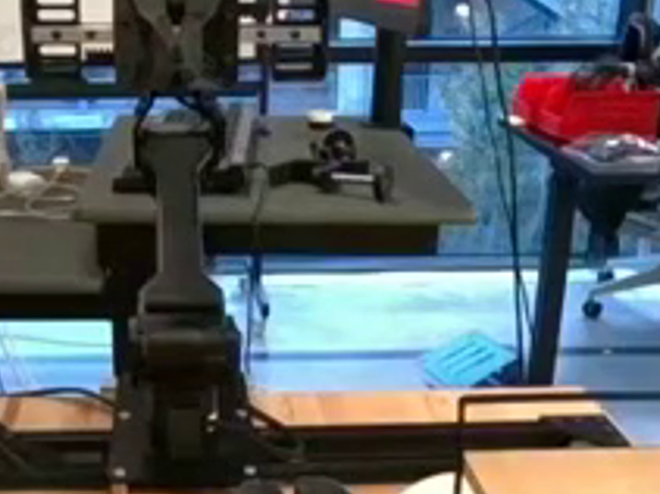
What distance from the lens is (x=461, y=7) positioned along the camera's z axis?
3656 mm

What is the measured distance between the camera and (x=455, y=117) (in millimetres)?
3702

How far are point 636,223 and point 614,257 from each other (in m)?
0.331

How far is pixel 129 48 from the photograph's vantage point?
1.894 ft

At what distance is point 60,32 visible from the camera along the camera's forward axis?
2.006ft

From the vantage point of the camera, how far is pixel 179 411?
0.812 meters

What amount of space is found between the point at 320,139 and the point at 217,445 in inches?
25.40

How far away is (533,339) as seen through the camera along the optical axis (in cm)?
281.7

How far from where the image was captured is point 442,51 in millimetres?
3666

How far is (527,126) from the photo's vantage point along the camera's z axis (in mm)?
2764

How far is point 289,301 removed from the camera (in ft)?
11.412

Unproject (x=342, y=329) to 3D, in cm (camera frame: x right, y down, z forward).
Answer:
(3.1, 26.7, 324.8)

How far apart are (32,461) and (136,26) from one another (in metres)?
0.416

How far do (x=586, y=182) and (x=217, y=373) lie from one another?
5.797 ft

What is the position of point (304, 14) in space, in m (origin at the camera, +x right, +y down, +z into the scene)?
(-0.018, -0.142, 0.644)

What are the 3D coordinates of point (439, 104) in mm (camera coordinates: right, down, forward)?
(366, -487, 3690)

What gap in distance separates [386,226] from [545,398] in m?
0.264
